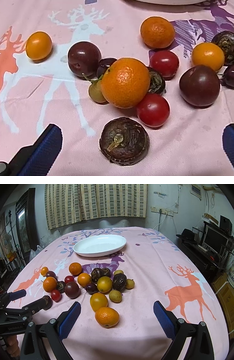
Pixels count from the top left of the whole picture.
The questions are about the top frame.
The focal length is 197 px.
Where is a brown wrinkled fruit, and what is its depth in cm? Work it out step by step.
Position in the image: (124, 141)
Edges: (100, 134), (148, 149)
Size in pixels = √((148 - 100)² + (149 - 134)²) = 50 px
Real size ≈ 4.1 cm
Depth = focal length × real size / size in pixels = 197 × 4.1 / 50 = 16.2 cm
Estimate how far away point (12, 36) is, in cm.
26.1
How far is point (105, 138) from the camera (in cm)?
15.5
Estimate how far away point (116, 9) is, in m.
0.313
